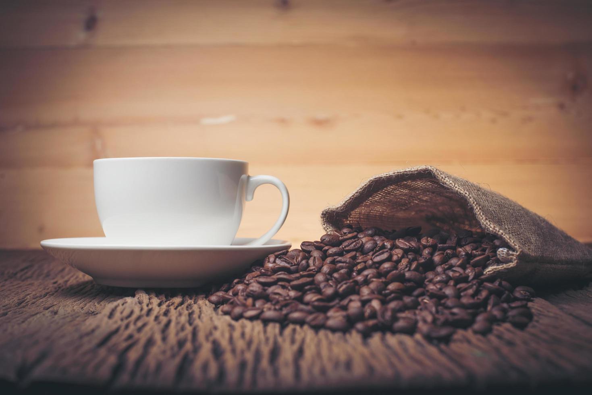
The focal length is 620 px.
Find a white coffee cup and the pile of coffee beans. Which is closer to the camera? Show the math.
White coffee cup: pixel (177, 200), depth ≈ 36.1 cm
Pile of coffee beans: pixel (381, 284), depth ≈ 32.3 cm
Comparison: 32.3 < 36.1
Closer to the camera: pile of coffee beans
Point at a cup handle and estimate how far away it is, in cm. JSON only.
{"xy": [285, 204], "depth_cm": 39.8}
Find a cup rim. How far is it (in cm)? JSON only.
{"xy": [169, 159], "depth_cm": 35.7}
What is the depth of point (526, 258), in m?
0.341
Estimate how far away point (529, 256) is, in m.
0.343
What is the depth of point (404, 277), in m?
0.332
